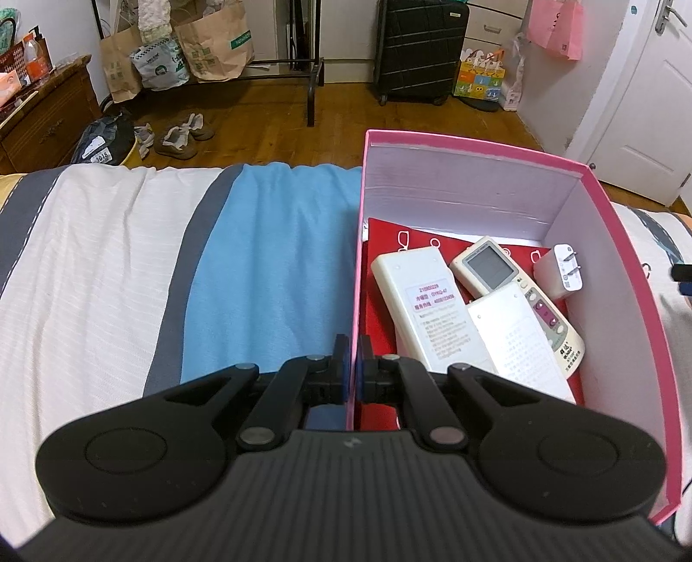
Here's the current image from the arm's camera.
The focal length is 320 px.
(1) Is it pixel (598, 283) or pixel (160, 34) that's closer to the camera?
Solution: Pixel (598, 283) is closer.
(2) Is it pixel (459, 100) or pixel (510, 481) that's closer to the camera?
Solution: Pixel (510, 481) is closer.
(3) Is it pixel (435, 88) or pixel (558, 283) that's closer to the camera?
Solution: Pixel (558, 283) is closer.
(4) What's the camera's distance to pixel (398, 83)? Answer in millimeters.
Solution: Maybe 1221 mm.
(5) If you stretched a string from pixel (558, 283) straight to pixel (510, 481), how long would it be? Answer in millimeters.
Solution: Straight line: 244 mm.
(6) Calculate the distance from pixel (459, 100) to pixel (435, 88). Answer in millimeters.
Solution: Around 230 mm.
(7) Give an estimate of the distance between pixel (598, 283) and pixel (160, 34). Answer in millimeters.
Solution: The distance is about 1181 mm.
